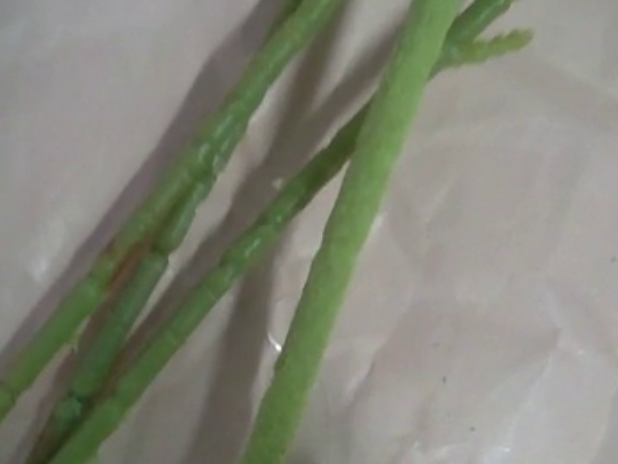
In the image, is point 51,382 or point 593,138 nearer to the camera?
point 51,382

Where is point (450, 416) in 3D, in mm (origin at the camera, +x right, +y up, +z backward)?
(24, -32, -122)

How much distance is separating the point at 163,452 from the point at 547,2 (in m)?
0.109

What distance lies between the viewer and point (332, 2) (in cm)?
12.2

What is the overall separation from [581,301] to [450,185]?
0.031m

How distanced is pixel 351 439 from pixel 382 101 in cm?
5.6

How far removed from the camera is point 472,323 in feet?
0.413

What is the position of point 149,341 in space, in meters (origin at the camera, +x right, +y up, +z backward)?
(-0.027, -0.018, -0.116)

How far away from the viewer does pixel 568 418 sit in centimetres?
12.5

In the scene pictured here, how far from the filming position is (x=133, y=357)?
11.6cm

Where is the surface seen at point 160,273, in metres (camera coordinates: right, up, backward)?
(-0.025, -0.007, -0.118)

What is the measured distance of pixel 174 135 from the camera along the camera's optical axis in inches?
4.87

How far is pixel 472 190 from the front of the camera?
0.130 metres

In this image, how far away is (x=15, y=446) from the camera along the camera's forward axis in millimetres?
112

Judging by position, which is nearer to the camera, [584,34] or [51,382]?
[51,382]

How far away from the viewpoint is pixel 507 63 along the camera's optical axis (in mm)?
136

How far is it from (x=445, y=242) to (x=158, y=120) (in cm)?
5.5

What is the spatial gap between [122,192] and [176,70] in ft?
0.078

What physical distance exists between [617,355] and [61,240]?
0.100 meters

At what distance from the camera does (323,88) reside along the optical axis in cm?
12.9
